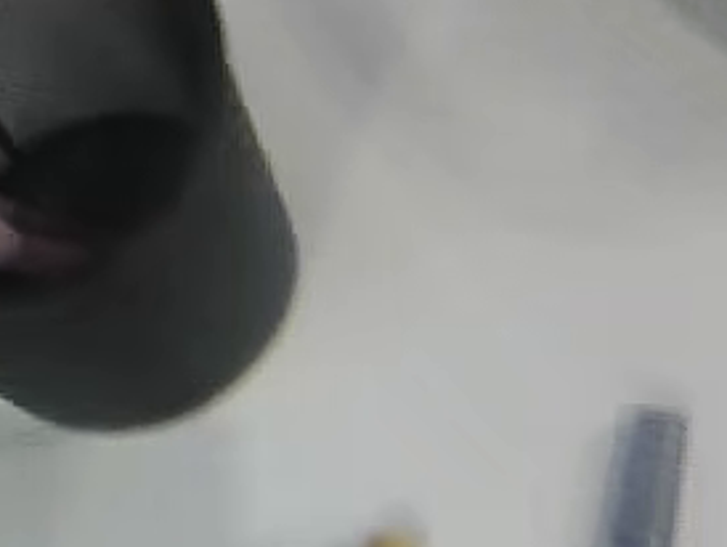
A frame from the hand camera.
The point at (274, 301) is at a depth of 12 inches.
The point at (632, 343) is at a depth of 12 inches.
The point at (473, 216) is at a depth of 12 inches.
